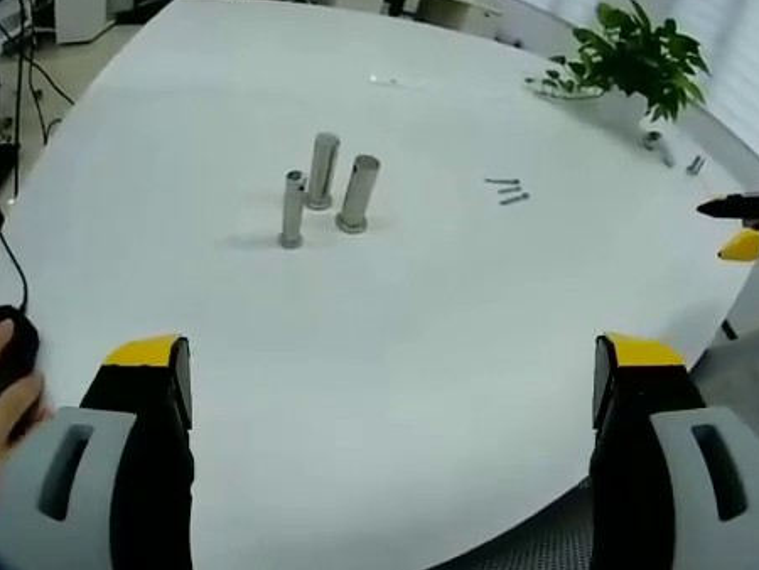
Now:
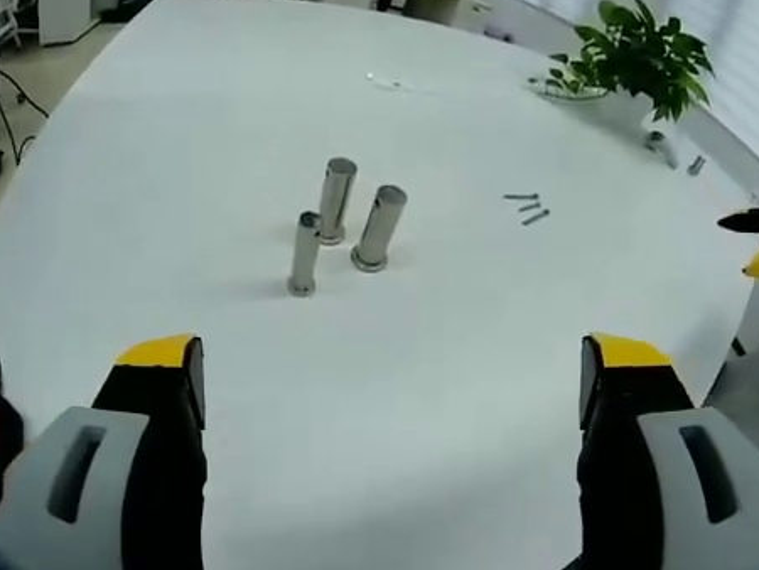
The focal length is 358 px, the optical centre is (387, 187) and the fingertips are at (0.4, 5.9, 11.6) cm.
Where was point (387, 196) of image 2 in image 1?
[363, 163]
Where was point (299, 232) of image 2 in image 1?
[287, 191]
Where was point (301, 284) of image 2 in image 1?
[289, 237]
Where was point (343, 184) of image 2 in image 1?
[328, 156]
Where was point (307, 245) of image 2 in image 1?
[294, 199]
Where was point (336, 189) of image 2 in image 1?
[322, 160]
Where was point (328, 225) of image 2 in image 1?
[315, 191]
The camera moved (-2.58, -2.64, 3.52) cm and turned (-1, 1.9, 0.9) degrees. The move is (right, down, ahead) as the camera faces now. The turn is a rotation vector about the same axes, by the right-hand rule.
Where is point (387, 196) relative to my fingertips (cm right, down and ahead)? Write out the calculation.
In image 1: (363, 163)
Lens distortion: small
Corrected for the turn = (363, 163) rotated by (1, -1.9, -0.9) degrees = (351, 157)
Disparity in y = 157 - 196 = -39 px
Pixels from centre = 157 - 187 = -30 px
Depth = (focal length · move down - pixels from centre · move ahead) / disparity = (358 · (-2.64) - (-30) · 3.52) / (-39) = (-945.12 - (-105.6)) / (-39) = -839.52 / (-39) = 21.5 cm
Right of the camera = (x - centre x) · depth / focal length = (387 - 387) · 21.5 / 358 = 0.0 cm
Down from the camera = (y - centre y) · depth / focal length = (196 - 187) · 21.5 / 358 = 0.5 cm
Offset = (right, down, depth) - fingertips = (0.0, 0.5, 21.5) - (0.4, 5.9, 11.6) = (-0.4, -5.4, 9.9) cm
Is that point where the fingertips would close? no
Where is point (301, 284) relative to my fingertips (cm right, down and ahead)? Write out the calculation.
In image 1: (289, 237)
Lens distortion: small
Corrected for the turn = (289, 237) rotated by (1, -1.9, -0.9) degrees = (277, 233)
Disparity in y = 233 - 284 = -51 px
Pixels from centre = 233 - 187 = 46 px
Depth = (focal length · move down - pixels from centre · move ahead) / disparity = (358 · (-2.64) - 46 · 3.52) / (-51) = (-945.12 - 161.92) / (-51) = -1107.04 / (-51) = 21.7 cm
Right of the camera ≈ -5.5 cm
Down from the camera ≈ 6.2 cm
Offset = (right, down, depth) - fingertips = (-5.5, 6.2, 21.7) - (0.4, 5.9, 11.6) = (-5.9, 0.3, 10.1) cm
Is that point where the fingertips would close? no
